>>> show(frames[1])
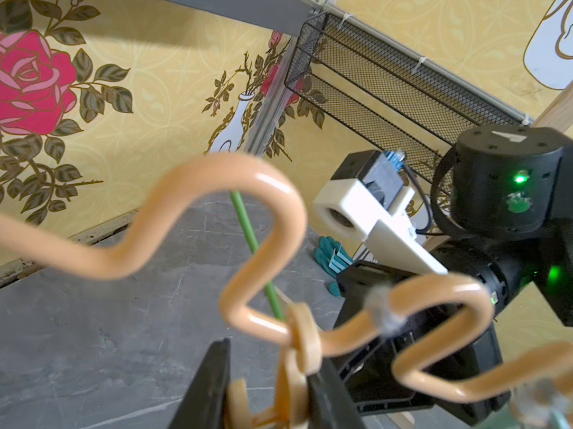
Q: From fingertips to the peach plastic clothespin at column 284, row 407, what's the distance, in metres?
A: 0.021
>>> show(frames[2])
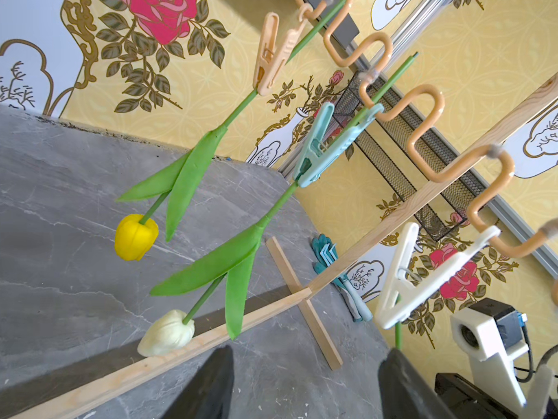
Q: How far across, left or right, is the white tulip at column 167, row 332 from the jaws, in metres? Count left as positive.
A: +0.121
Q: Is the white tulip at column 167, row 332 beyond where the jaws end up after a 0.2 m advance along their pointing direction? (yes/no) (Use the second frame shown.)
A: no
